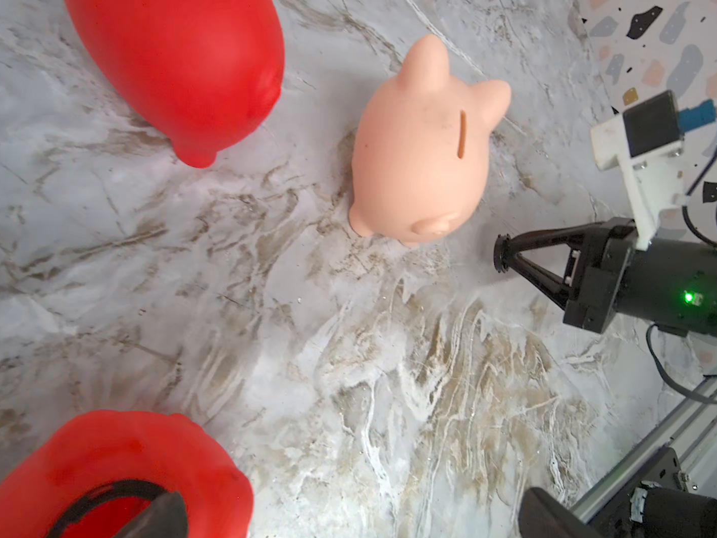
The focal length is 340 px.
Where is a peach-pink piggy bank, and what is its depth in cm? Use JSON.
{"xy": [429, 118], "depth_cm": 21.7}
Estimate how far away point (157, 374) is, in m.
0.211
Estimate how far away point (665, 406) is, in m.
0.462
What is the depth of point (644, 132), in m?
0.225
